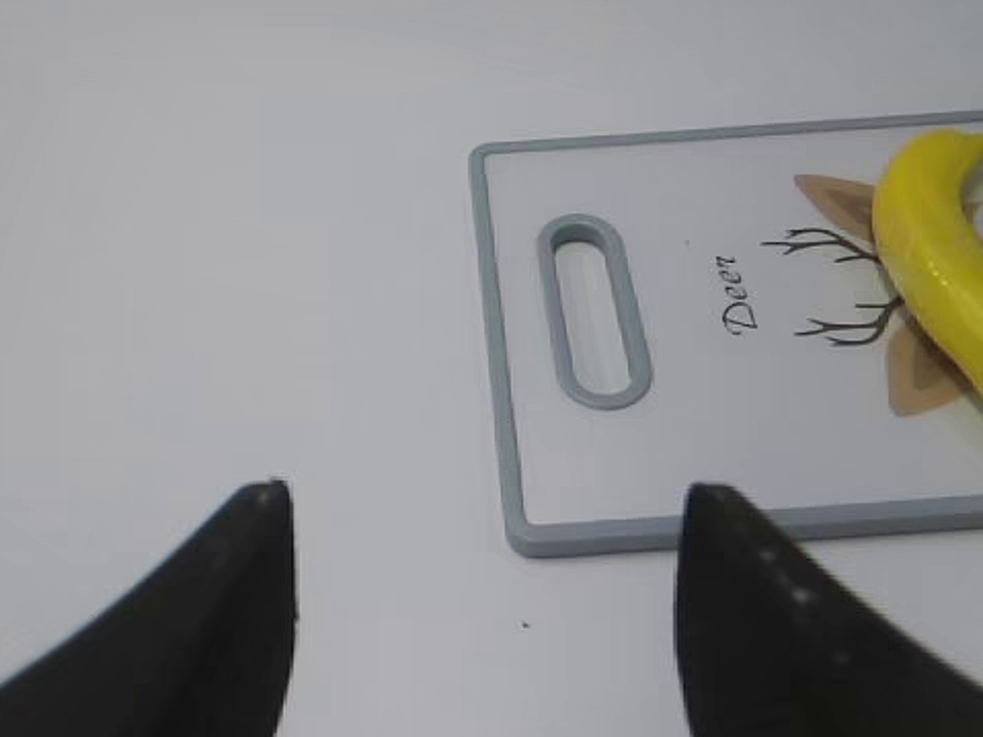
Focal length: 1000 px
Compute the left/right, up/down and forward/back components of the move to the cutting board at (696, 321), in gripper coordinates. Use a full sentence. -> Measured from the fingertips in the gripper's own frame, the cutting board at (696, 321) lies 9.7 cm to the right, 9.6 cm down and 31.1 cm forward.
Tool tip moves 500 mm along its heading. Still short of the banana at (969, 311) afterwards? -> nope
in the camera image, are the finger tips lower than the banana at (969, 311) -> Yep.
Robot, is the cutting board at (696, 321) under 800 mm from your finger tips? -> yep
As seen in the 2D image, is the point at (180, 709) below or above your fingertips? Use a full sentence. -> The point at (180, 709) appears below the fingertips in the 2D image.
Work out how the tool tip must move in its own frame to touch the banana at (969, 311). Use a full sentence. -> Using the gripper's own axes, the move from the fingertips to the banana at (969, 311) is 19.5 cm to the right, 7.6 cm down and 27.3 cm forward.
